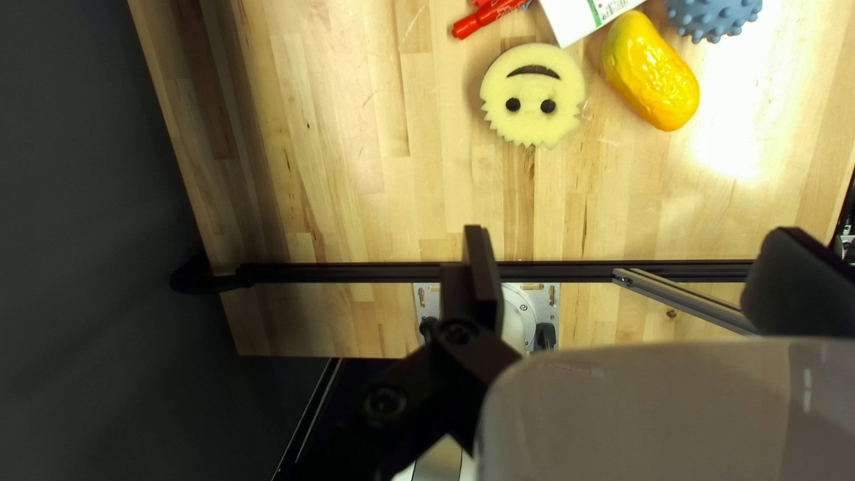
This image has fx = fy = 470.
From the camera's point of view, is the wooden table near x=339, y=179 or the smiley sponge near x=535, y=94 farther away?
the wooden table

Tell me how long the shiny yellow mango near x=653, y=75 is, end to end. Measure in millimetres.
Somewhere around 114 millimetres.

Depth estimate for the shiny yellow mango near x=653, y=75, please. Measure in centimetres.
Roughly 43.6 centimetres.

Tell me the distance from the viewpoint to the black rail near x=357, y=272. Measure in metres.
About 0.614 metres.

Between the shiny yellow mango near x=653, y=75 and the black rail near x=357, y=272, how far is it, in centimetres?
~39.6 centimetres

